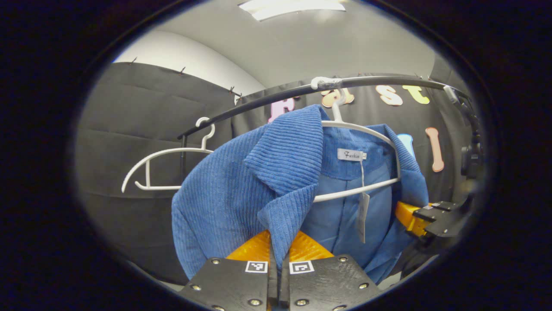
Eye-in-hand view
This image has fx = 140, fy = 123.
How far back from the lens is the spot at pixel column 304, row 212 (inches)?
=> 4.1 inches
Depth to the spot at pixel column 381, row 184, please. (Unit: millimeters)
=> 163 millimeters
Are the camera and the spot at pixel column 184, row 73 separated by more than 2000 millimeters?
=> no
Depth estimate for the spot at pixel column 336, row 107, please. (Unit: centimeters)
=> 17.0 centimeters
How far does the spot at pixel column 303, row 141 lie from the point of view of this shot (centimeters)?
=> 12.0 centimeters
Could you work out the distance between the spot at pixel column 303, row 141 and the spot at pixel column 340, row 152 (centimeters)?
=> 8.7 centimeters
